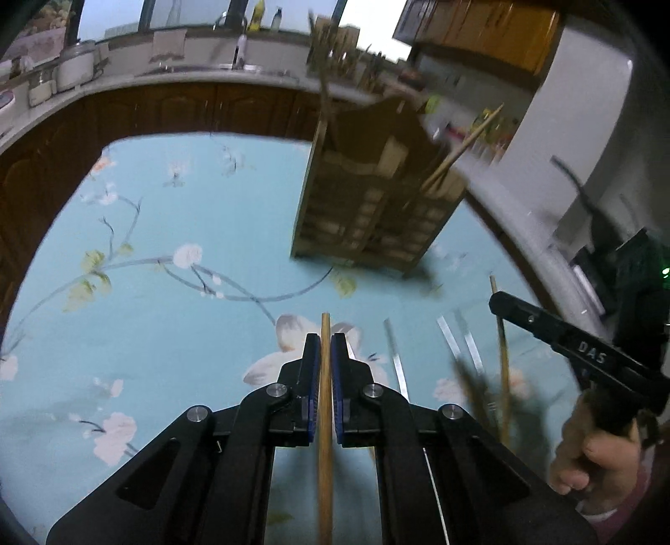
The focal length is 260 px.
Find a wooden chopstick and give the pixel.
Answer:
(325, 419)

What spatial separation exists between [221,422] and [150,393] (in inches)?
4.98

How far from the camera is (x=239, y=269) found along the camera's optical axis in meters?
0.24

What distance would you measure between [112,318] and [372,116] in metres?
0.30

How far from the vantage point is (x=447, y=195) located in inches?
8.37

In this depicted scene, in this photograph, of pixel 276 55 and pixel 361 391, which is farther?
pixel 276 55

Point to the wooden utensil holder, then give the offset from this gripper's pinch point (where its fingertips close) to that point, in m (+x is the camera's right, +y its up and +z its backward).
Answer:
(377,201), offset (0.049, 0.100, -0.089)

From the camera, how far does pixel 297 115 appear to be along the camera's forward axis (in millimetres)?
1020

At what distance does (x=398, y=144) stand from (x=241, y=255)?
19.6cm

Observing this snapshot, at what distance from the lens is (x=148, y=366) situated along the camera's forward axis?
0.502 feet

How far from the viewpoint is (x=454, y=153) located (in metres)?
0.22

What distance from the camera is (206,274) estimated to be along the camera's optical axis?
22.4 centimetres

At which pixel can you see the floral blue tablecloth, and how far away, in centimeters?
[168,294], 19.8 centimeters

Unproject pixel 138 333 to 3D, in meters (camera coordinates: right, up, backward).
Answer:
(-0.148, -0.046, -0.166)

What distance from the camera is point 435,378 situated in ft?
0.71

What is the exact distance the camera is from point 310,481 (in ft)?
0.44

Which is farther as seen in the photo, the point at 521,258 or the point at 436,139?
the point at 521,258

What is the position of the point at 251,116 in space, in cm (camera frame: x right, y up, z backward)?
(-32.2, 71.4, -97.6)

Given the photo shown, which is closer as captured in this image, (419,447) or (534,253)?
(419,447)

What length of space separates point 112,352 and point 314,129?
122.1 centimetres
